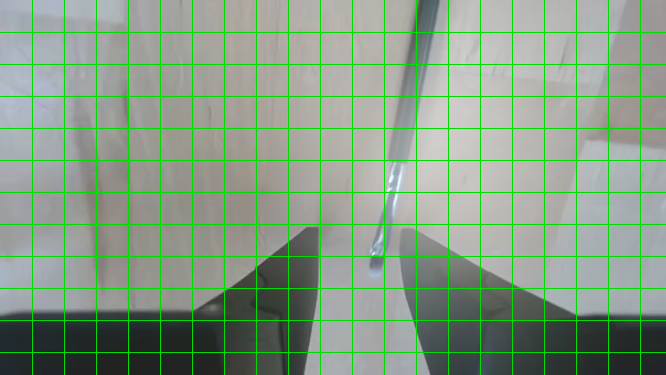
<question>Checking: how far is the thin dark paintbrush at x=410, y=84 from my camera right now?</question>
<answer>In camera coordinates, the thin dark paintbrush at x=410, y=84 has a depth of 95 millimeters.</answer>
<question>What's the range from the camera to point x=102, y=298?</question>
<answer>By my estimate, point x=102, y=298 is 122 millimeters from the camera.</answer>
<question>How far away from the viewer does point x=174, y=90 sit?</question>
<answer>Seen from the camera, point x=174, y=90 lies at a depth of 102 millimeters.</answer>
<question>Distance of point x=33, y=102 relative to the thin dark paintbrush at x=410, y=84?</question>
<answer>The thin dark paintbrush at x=410, y=84 and point x=33, y=102 are 117 millimeters apart.</answer>
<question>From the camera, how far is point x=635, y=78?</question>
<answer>The picture puts point x=635, y=78 at a depth of 92 millimeters.</answer>
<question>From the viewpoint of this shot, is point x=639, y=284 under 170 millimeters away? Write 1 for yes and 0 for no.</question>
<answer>1</answer>
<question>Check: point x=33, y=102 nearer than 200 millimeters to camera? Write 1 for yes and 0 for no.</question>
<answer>1</answer>
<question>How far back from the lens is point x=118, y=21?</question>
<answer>The picture puts point x=118, y=21 at a depth of 98 millimeters.</answer>
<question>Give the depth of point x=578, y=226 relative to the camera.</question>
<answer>The distance from the camera to point x=578, y=226 is 103 millimeters.</answer>
